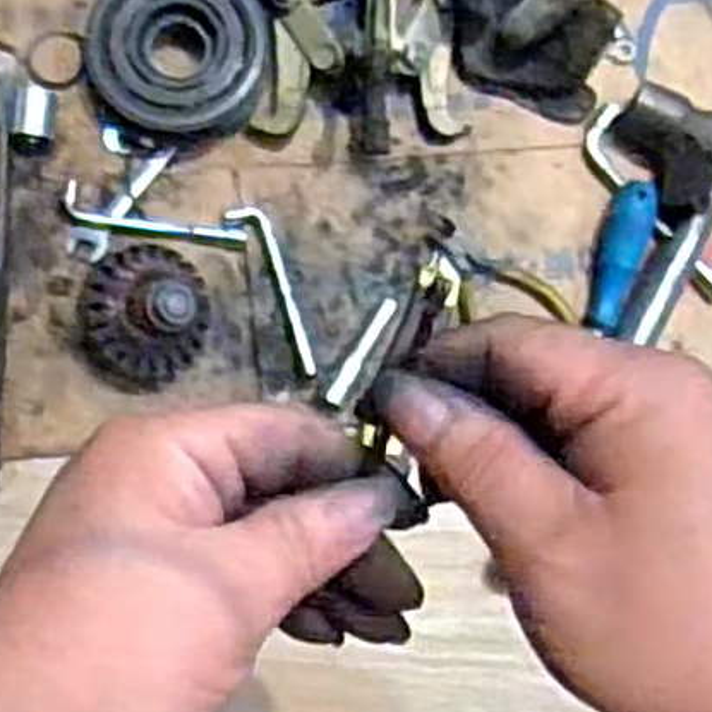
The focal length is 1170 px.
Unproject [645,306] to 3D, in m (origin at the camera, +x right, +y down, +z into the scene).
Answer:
(0.184, -0.032, 0.750)

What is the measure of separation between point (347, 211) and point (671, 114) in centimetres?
21.8

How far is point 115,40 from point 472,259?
0.860 ft

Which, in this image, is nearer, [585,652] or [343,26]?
[585,652]

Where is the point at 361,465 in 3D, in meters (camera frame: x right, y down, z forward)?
(0.001, 0.028, 0.302)

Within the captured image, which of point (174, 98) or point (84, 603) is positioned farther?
point (174, 98)

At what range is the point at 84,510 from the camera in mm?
263

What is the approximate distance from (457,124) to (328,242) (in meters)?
0.117

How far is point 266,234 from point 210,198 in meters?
0.043

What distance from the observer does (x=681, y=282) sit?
754 mm

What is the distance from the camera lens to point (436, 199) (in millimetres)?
770

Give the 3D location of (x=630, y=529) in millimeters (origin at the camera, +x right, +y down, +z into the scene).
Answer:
(60, 38, 256)

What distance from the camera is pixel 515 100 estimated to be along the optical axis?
782mm

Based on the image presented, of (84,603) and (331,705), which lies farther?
(331,705)

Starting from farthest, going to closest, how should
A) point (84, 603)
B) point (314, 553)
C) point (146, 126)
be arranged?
point (146, 126)
point (314, 553)
point (84, 603)

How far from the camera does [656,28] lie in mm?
809

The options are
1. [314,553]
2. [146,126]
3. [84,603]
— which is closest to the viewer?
[84,603]

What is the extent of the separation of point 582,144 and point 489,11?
108 millimetres

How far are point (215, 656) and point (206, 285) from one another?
0.495 metres

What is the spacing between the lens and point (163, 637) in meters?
0.253

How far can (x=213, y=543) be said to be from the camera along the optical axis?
0.851 ft

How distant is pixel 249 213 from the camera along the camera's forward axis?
0.750m

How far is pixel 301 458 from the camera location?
0.969 ft
